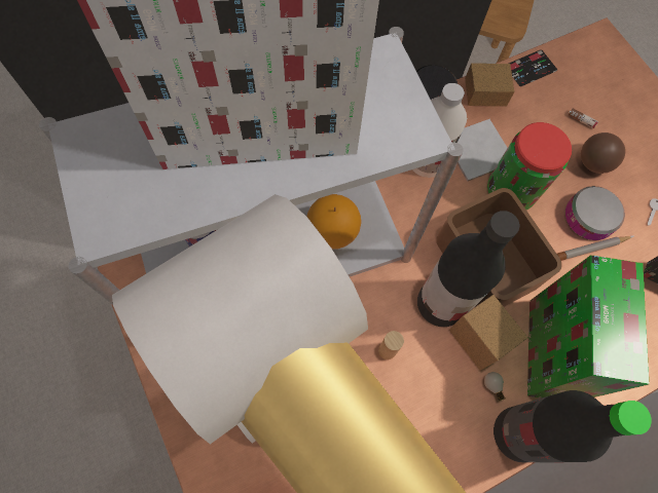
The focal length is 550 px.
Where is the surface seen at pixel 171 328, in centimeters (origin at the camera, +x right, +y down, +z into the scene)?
(-8.0, 4.1, 28.2)

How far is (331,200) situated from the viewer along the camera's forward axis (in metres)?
0.808

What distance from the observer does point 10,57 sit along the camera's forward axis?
899mm

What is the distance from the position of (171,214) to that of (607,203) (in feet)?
2.265

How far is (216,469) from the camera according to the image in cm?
75.5

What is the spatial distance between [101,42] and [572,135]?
0.826m

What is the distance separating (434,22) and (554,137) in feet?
2.233

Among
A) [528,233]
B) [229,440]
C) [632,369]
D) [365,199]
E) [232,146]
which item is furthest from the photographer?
[365,199]

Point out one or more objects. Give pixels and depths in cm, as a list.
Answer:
- card (532,68): 101.8 cm
- bottle (467,271): 64.6 cm
- bulb (495,384): 78.1 cm
- box (487,333): 74.7 cm

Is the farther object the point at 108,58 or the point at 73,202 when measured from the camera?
the point at 73,202

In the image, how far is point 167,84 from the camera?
0.435 meters

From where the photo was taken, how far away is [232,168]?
21.86 inches

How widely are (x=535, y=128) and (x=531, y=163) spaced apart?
0.059 metres

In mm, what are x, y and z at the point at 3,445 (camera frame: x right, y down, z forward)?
(-920, 563, 1586)

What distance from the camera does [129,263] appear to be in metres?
0.859

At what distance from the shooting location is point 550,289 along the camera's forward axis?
30.57 inches

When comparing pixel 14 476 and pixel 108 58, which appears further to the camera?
pixel 14 476

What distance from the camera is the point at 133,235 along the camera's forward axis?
0.526 metres
